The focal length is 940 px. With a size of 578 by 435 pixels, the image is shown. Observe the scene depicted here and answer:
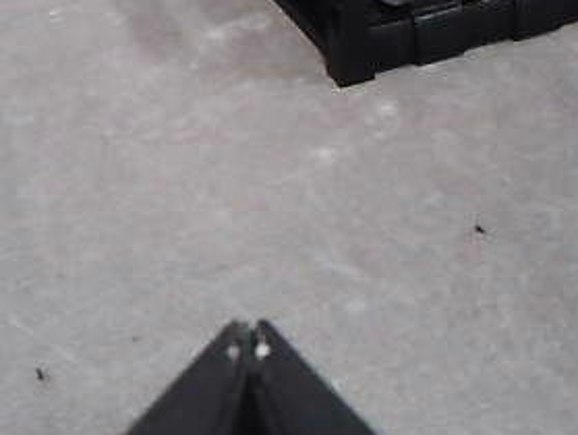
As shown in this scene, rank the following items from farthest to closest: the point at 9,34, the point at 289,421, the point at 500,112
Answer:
the point at 9,34 > the point at 500,112 > the point at 289,421

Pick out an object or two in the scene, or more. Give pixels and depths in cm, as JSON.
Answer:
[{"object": "rack", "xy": [396, 9], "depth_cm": 38.8}]

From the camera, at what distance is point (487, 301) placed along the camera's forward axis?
0.29 m

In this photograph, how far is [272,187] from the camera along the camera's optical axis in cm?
33.3

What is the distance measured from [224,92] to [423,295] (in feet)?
0.46

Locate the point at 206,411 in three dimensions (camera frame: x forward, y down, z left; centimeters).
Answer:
(10.2, 2.1, 0.9)

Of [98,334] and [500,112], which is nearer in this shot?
[98,334]

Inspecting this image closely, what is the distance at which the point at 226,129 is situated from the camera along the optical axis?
1.188 ft

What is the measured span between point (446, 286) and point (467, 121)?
9.3 cm

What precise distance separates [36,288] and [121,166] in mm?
67

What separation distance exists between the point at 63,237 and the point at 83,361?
58 mm

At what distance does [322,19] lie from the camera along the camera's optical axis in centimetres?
39.6

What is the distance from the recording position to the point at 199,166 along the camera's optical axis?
0.34 metres

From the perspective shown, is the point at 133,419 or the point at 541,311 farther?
the point at 541,311

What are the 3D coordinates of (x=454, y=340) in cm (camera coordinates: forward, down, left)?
(27.4, 3.5, -4.7)

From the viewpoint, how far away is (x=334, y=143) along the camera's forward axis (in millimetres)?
352

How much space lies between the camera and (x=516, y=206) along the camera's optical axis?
0.32 m

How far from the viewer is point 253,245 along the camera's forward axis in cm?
30.9
